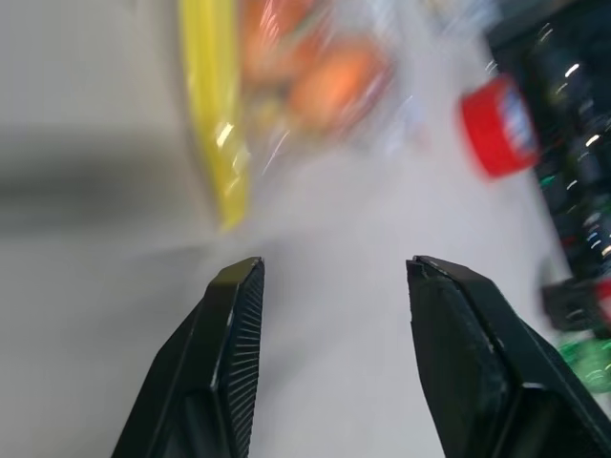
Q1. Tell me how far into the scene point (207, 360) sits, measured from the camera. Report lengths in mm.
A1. 62

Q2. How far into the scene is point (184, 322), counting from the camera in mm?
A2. 70

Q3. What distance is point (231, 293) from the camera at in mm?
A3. 74

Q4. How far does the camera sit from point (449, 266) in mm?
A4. 82

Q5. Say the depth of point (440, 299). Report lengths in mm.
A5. 72

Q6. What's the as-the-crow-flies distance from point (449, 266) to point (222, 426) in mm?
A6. 55

